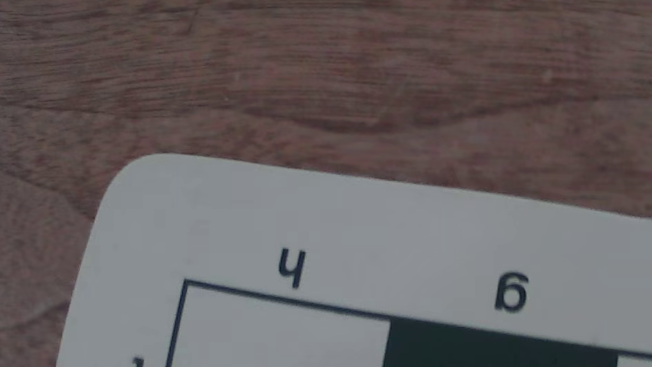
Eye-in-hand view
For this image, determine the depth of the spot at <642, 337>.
12.9 centimeters
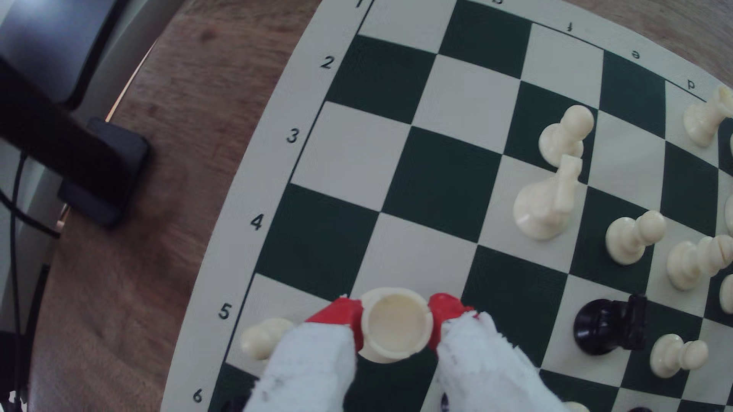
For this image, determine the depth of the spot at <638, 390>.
15.0 centimeters
